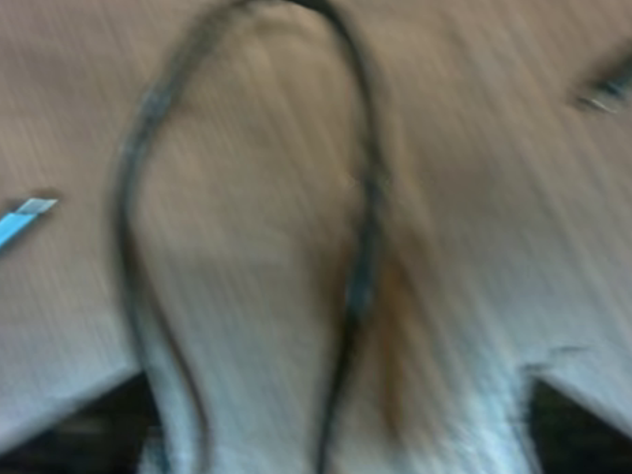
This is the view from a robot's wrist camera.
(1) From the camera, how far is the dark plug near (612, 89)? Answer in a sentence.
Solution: The camera sees the dark plug near (612, 89) at a depth of 14.9 cm.
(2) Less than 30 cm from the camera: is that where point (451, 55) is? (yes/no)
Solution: Yes.
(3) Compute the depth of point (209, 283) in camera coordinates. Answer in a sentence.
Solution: Relative to the camera, point (209, 283) sits at a depth of 15.8 cm.
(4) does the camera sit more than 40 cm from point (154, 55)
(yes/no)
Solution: No.
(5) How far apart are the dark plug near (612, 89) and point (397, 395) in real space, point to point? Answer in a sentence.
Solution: The straight-line distance between the dark plug near (612, 89) and point (397, 395) is 13.1 cm.
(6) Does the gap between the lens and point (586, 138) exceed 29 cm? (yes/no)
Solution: No.
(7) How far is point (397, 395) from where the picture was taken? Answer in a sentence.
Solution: The distance between the lens and point (397, 395) is 14.8 cm.
